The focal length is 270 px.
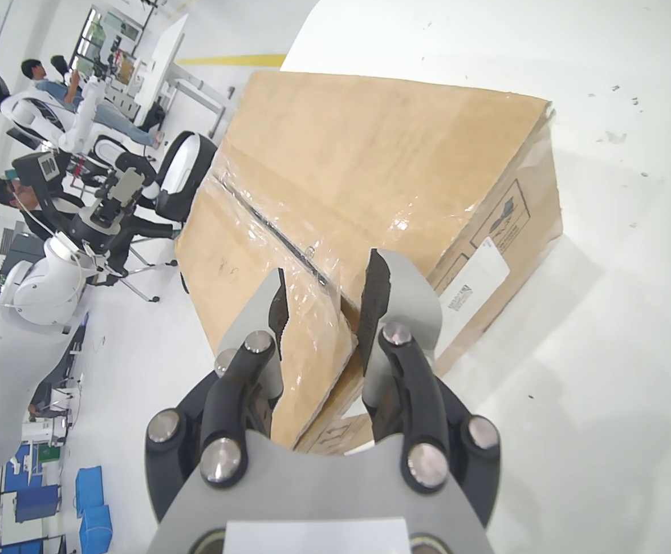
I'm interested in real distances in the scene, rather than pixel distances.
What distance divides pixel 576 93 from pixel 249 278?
0.315m

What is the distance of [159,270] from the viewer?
98.49 inches

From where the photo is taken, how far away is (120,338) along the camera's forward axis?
9.675 ft

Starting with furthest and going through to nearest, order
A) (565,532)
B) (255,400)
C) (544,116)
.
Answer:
(565,532) > (544,116) > (255,400)

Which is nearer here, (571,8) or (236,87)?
(571,8)

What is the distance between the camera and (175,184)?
1.897m

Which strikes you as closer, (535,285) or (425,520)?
(425,520)

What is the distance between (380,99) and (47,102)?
89.25 inches

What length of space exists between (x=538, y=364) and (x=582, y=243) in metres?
0.097

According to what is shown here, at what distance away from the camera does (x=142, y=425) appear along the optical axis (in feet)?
7.182

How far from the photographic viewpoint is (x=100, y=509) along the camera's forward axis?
2.309 metres

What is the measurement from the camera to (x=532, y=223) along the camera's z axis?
14.8 cm

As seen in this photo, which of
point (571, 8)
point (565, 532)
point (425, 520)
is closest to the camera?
point (425, 520)

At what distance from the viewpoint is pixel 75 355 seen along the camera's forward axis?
396.8 cm

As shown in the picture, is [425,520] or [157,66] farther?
[157,66]

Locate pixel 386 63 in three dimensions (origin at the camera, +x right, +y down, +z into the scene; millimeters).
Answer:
(72, -311, 377)

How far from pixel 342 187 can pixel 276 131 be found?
0.109 meters

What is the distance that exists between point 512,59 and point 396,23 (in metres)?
0.217

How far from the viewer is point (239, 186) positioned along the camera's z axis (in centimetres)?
24.7

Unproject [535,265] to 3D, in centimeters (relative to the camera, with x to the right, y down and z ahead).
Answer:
(15.3, -0.9, 20.4)

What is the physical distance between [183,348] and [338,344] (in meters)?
2.190

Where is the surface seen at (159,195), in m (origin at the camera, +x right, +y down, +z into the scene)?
(-1.306, -0.603, 1.935)

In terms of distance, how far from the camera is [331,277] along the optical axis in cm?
15.0
